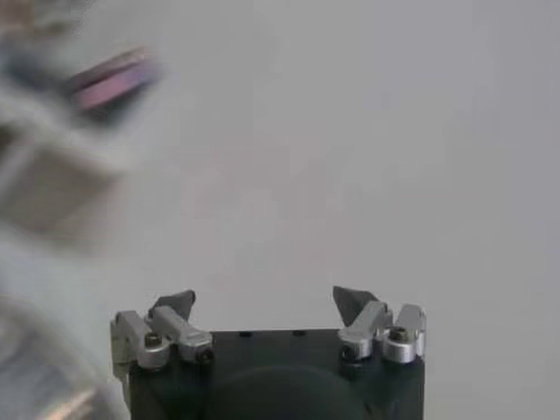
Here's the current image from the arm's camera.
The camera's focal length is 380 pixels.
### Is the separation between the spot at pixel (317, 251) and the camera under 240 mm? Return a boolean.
False

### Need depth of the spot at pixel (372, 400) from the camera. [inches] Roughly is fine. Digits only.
5

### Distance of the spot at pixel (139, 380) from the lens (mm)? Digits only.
135

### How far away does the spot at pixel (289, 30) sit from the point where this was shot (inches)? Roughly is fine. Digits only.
25

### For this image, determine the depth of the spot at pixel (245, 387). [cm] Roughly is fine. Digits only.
13

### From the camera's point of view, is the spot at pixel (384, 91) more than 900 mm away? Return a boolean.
False

